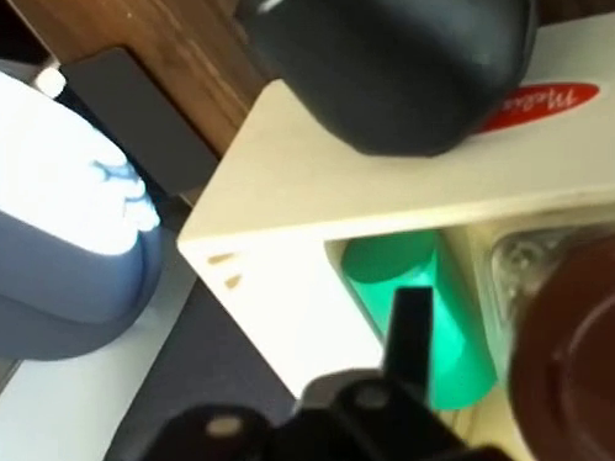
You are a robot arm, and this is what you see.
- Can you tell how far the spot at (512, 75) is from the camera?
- About 17.1 cm
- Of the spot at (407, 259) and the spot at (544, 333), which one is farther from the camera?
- The spot at (407, 259)
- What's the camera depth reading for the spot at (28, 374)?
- About 176.6 cm
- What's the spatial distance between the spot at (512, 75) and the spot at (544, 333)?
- About 6.1 cm
